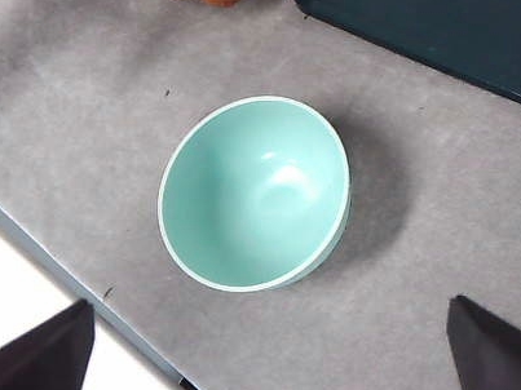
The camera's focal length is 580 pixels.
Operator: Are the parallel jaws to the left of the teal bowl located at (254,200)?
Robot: no
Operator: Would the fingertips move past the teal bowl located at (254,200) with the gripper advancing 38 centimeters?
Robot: yes
